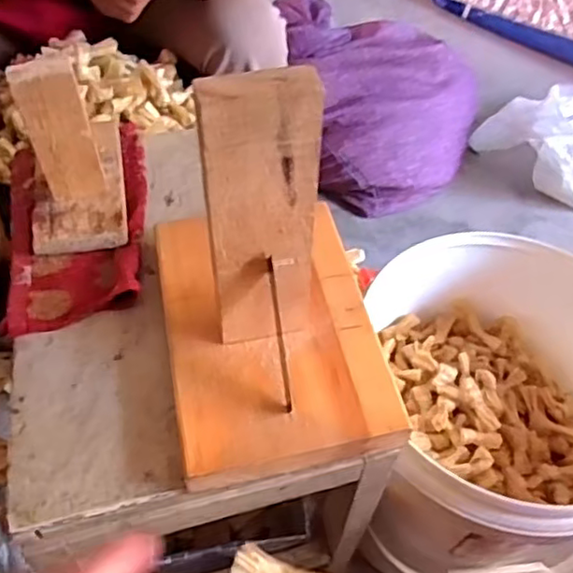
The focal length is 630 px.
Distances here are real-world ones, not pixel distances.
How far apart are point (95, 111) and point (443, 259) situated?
1.380 ft

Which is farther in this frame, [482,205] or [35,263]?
[482,205]

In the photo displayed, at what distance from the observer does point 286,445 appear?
382mm

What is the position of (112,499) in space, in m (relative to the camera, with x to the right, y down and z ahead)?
(-0.105, 0.129, 0.385)

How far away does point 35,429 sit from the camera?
414mm

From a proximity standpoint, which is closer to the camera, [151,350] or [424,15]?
[151,350]

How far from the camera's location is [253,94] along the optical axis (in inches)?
11.10

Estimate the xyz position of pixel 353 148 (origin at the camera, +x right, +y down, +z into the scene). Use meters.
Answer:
(0.119, -0.245, 1.118)

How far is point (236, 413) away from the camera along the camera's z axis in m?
0.396

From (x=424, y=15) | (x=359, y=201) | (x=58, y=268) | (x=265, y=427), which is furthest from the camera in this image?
(x=424, y=15)

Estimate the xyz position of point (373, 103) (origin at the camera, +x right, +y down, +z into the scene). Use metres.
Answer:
(0.152, -0.320, 1.103)

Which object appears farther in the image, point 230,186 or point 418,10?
point 418,10

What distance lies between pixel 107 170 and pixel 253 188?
260 mm

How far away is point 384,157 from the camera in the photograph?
3.659ft

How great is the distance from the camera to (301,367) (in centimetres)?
42.0

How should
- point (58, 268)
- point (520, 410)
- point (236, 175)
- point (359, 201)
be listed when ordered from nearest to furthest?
point (236, 175)
point (58, 268)
point (520, 410)
point (359, 201)

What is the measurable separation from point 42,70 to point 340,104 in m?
0.743

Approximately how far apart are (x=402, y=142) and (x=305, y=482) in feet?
2.666

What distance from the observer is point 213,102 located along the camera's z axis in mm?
279

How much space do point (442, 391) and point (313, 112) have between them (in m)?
0.440

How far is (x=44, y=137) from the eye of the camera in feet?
1.518

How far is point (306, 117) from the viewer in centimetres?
29.7

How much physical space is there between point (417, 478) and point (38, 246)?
35.9 cm
